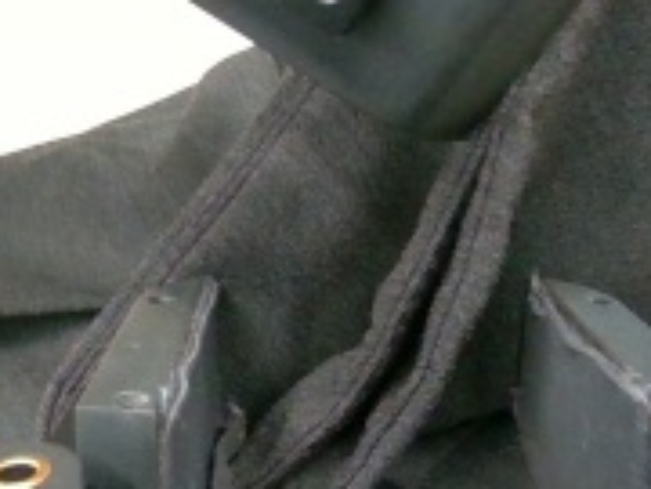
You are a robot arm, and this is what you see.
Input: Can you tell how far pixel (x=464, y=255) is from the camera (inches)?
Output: About 3.9 inches.
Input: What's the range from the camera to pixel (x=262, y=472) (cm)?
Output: About 11.1 centimeters.
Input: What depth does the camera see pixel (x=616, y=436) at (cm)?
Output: About 7.5 centimeters.
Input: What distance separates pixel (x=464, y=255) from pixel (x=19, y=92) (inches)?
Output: About 8.2 inches.
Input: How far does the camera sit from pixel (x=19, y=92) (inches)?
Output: About 10.3 inches.
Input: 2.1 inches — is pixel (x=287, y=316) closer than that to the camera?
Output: No.
